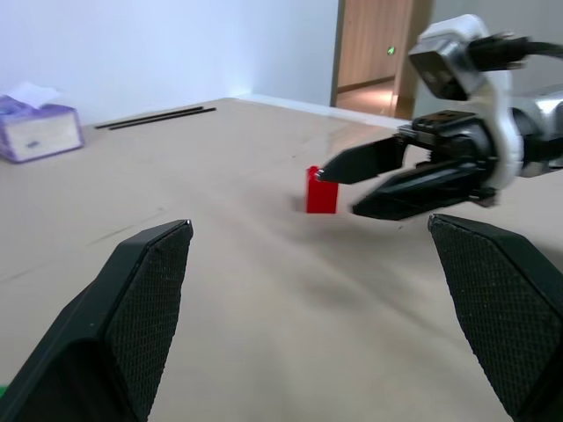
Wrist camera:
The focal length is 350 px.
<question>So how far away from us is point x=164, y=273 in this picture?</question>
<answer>8.1cm from the camera.</answer>
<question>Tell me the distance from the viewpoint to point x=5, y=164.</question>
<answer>It's about 48.7cm away.</answer>
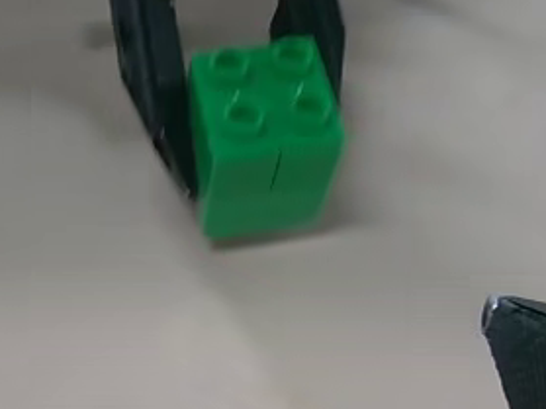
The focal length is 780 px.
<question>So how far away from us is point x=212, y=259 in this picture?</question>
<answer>19.6cm from the camera.</answer>
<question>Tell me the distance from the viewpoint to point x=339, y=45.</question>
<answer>It's about 21.7cm away.</answer>
